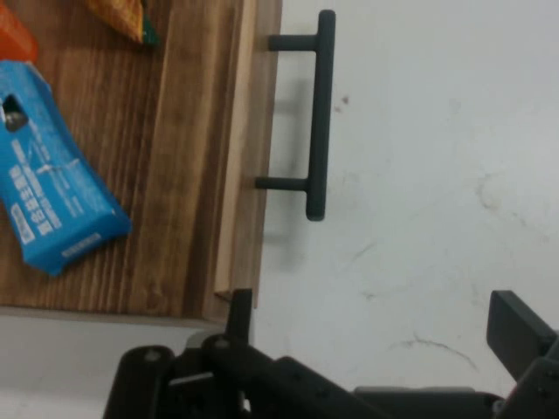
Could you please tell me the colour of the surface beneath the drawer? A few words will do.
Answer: White or light grey
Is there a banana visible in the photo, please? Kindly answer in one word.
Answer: No
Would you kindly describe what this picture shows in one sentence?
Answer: A wooden drawer with a black bar handle sits open over a pale, scuffed surface, holding a blue package and parts of two orange items, with black gripper parts visible along the bottom edge.
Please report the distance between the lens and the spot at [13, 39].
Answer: The spot at [13, 39] sits about 14.5 inches away.
